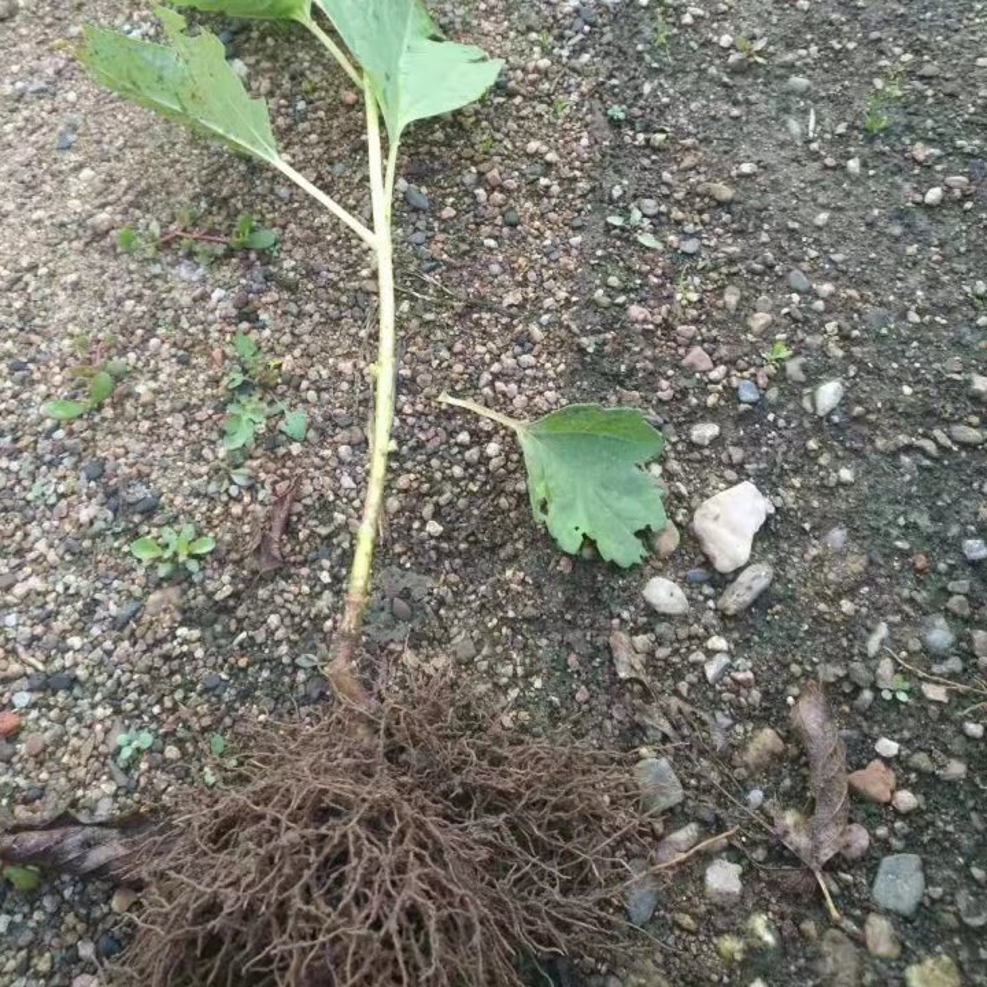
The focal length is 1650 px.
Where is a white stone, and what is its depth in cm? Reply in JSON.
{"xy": [729, 525], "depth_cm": 70.1}
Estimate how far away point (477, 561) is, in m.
0.708
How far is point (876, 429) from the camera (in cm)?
72.2
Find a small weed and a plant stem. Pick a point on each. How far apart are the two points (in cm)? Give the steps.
Small weed: at (198, 239), depth ~ 79.3 cm
Plant stem: at (387, 331), depth ~ 73.0 cm
Offset in the image plane ~ 10.2 cm
Depth offset = 79.3 - 73.0 = 6.3 cm
Distance = sqrt(offset in the image plane**2 + depth offset**2) = sqrt(10.2**2 + 6.3**2) = 12.0 cm
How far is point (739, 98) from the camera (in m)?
0.814
